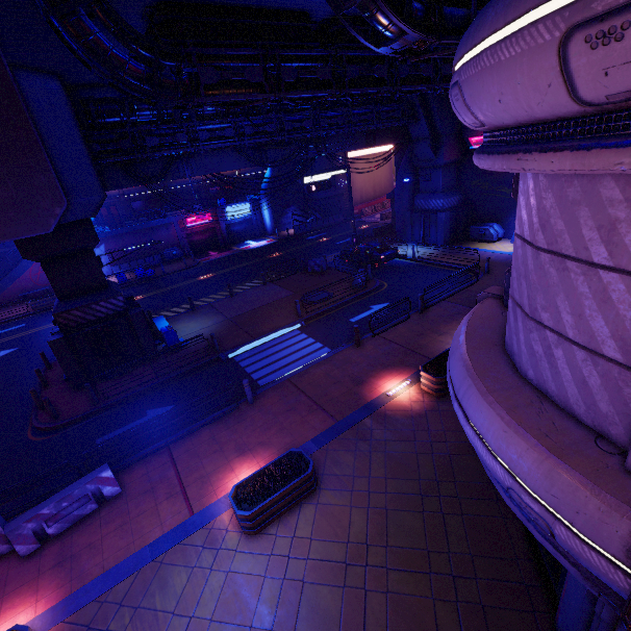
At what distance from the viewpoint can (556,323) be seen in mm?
4261

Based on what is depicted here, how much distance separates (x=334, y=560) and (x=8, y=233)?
512 inches

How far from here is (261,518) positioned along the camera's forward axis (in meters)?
8.23

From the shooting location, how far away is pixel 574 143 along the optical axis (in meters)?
2.85

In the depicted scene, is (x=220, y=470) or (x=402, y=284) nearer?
(x=220, y=470)

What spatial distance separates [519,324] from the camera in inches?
201

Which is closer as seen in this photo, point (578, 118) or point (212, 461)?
point (578, 118)

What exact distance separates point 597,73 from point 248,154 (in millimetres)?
21554

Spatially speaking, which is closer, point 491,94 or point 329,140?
point 491,94

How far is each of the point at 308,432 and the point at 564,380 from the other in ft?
27.1

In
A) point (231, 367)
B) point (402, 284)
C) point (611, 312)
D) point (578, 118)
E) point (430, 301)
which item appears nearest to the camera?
point (578, 118)

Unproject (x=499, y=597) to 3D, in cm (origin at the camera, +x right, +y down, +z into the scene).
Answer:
(354, 543, 659)

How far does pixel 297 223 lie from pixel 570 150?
1756 inches

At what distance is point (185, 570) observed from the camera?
25.8 ft

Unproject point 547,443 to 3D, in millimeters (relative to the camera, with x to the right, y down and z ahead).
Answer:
(2761, 1520, 4040)

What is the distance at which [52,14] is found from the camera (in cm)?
677

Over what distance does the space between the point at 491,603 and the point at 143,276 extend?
3527 centimetres

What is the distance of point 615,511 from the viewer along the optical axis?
130 inches

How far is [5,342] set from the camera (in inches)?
929

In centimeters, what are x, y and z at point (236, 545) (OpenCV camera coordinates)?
(-192, 558, 822)

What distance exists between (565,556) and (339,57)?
520 inches

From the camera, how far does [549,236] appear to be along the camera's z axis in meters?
4.08

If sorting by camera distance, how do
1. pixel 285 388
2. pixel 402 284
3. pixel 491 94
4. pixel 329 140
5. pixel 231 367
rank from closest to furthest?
pixel 491 94
pixel 285 388
pixel 231 367
pixel 402 284
pixel 329 140
